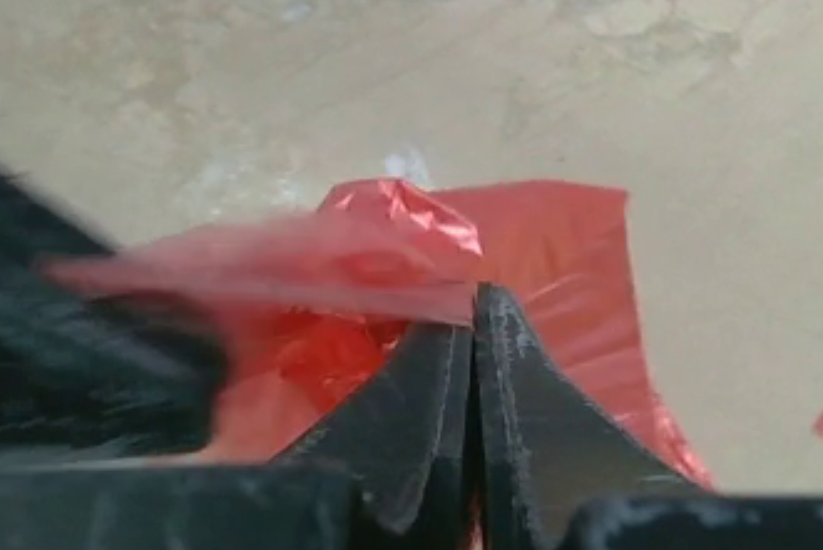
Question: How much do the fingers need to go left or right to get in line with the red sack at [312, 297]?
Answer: left by 0.026 m

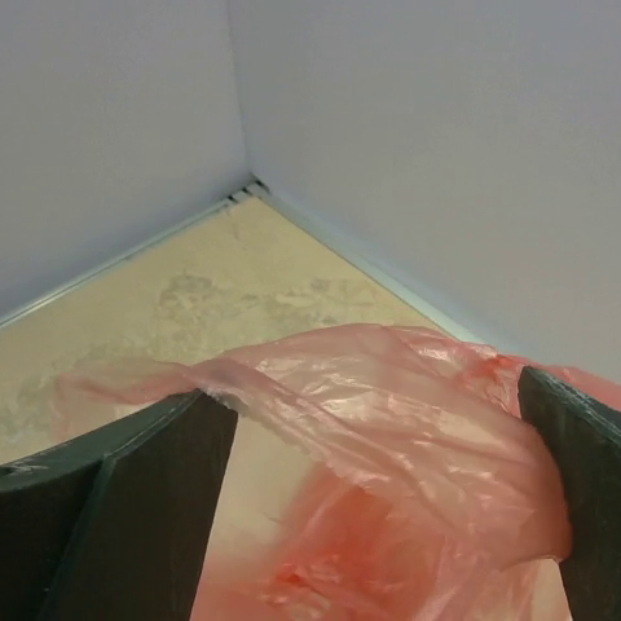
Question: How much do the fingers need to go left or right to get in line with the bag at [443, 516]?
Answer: right by 0.016 m

